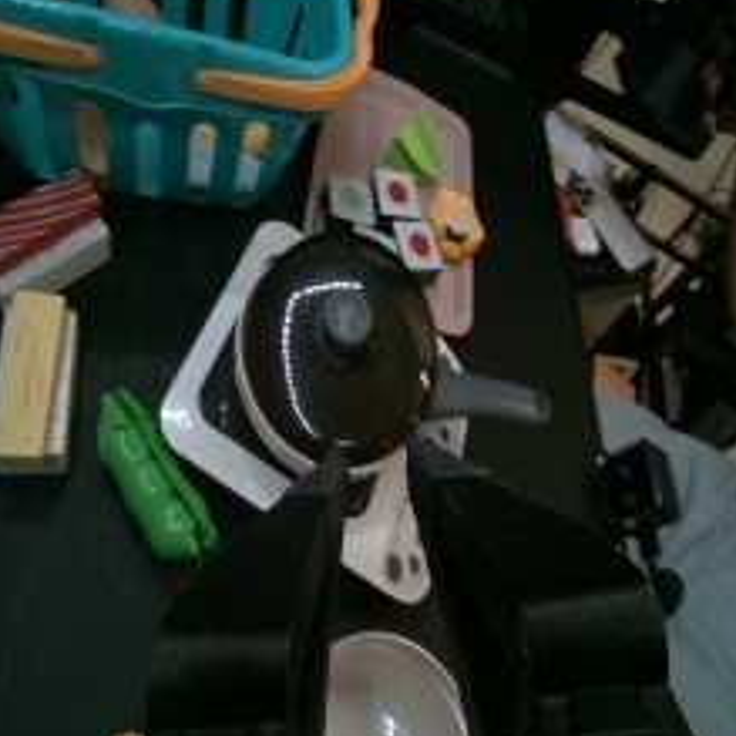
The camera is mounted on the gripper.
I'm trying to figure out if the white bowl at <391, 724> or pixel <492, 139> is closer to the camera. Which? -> white bowl at <391, 724>
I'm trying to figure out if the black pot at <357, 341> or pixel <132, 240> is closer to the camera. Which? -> black pot at <357, 341>
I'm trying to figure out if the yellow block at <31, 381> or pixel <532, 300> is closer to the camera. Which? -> yellow block at <31, 381>
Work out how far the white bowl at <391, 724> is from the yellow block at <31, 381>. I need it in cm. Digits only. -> 23.5
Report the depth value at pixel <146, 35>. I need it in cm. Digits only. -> 26.6
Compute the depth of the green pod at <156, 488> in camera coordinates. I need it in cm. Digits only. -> 27.1
